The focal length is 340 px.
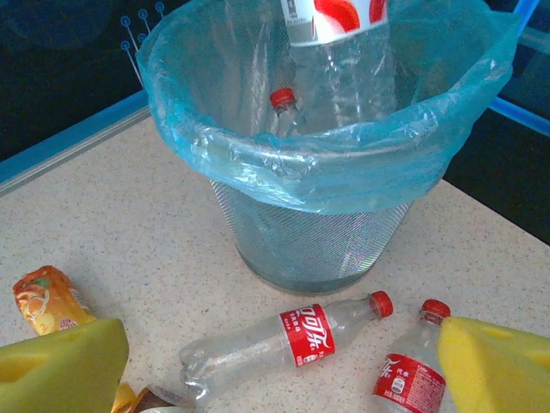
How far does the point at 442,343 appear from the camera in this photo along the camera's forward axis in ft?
0.303

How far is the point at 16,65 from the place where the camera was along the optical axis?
0.550m

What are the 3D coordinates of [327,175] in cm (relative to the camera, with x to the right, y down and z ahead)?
(3.0, -2.1, 19.9)

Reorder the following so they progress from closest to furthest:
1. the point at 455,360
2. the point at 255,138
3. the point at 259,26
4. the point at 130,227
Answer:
the point at 455,360 → the point at 255,138 → the point at 259,26 → the point at 130,227

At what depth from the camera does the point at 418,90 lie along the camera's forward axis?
0.333 m

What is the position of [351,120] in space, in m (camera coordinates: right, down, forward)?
(0.056, -0.066, 0.248)

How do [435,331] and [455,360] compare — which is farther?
[435,331]

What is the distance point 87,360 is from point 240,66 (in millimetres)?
349

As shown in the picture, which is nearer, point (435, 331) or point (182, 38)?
point (182, 38)

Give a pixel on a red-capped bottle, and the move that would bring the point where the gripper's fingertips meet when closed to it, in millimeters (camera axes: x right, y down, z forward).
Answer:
(284, 107), offset (8, -160, 322)

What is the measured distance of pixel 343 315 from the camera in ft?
1.200

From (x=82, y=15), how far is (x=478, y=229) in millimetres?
724

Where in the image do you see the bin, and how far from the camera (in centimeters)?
[318,232], 28.0 centimeters

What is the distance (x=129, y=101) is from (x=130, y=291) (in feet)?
1.450

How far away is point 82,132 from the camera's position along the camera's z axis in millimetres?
662

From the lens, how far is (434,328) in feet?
1.238

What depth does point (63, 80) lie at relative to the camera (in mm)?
608

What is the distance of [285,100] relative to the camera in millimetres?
410

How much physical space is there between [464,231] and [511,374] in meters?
0.472
